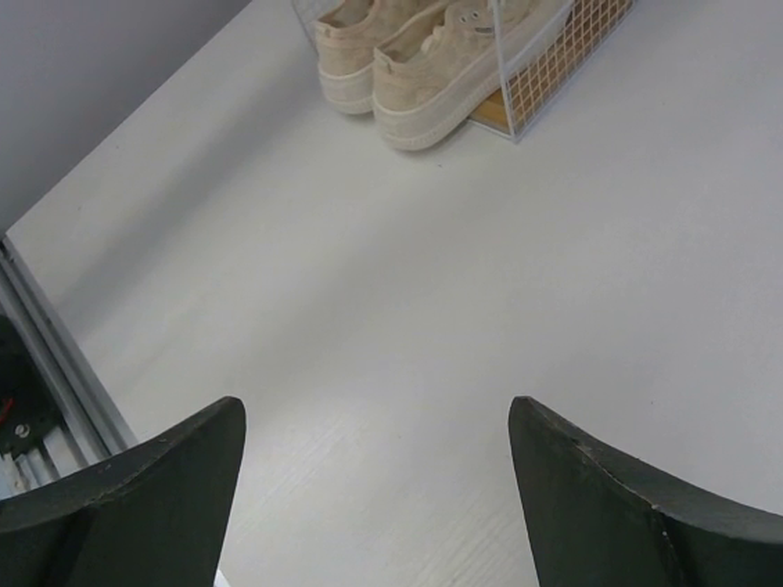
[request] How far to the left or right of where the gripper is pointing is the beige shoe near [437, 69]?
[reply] 4.9 centimeters right
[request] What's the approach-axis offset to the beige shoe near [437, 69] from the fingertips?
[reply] 42.2 centimeters
